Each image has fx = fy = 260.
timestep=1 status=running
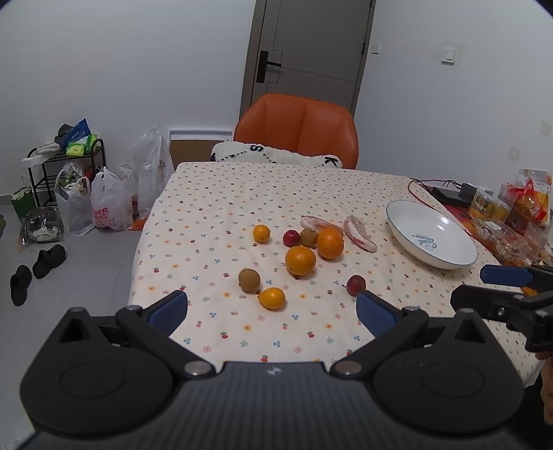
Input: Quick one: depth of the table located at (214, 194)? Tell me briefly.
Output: That's 47.7 centimetres.
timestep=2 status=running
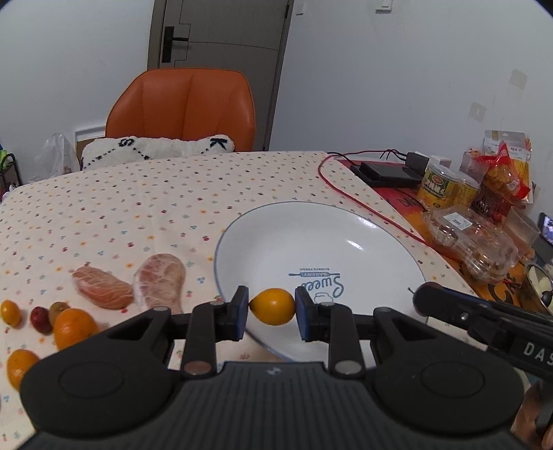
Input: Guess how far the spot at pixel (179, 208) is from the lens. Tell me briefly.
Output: That's 32.7 centimetres.
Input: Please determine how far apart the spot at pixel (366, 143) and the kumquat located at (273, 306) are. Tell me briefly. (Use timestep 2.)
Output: ~108.1 centimetres
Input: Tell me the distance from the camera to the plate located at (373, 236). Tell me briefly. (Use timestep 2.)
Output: The camera is 28.8 centimetres from the plate located at (373, 236).
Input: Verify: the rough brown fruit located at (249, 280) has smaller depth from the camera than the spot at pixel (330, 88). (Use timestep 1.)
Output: yes
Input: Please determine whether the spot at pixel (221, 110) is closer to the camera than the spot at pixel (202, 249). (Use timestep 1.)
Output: no
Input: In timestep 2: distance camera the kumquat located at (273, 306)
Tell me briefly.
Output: Roughly 14.1 centimetres from the viewpoint.
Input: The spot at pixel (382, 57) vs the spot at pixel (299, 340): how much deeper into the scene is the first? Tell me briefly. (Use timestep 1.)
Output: 113.7 centimetres, approximately.
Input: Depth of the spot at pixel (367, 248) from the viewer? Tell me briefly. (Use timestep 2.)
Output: Depth: 28.7 centimetres.
